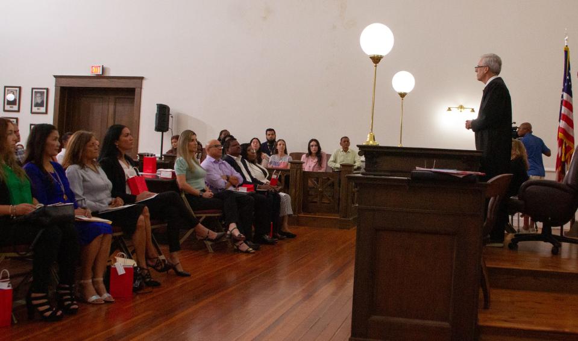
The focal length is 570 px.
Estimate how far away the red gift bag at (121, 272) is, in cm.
374.0
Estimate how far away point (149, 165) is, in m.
5.79
